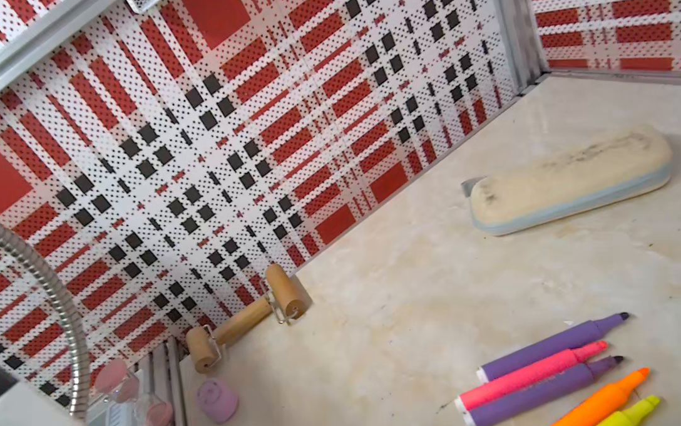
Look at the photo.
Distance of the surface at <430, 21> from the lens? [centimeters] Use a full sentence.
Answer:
The camera is separated from the surface at <430, 21> by 71 centimeters.
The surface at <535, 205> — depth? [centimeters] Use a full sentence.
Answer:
The distance from the camera to the surface at <535, 205> is 48 centimeters.
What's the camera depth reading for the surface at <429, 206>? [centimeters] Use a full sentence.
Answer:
The distance from the camera to the surface at <429, 206> comes out to 61 centimeters.
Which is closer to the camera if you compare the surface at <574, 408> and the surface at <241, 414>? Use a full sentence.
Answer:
In the depth comparison of the surface at <574, 408> and the surface at <241, 414>, the closer one is the surface at <574, 408>.
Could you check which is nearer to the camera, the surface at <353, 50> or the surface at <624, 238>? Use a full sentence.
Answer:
Of the surface at <353, 50> and the surface at <624, 238>, the one in front from the camera's view is the surface at <624, 238>.
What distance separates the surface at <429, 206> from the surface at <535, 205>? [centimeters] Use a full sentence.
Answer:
distance from the surface at <429, 206> to the surface at <535, 205> is roughly 16 centimeters
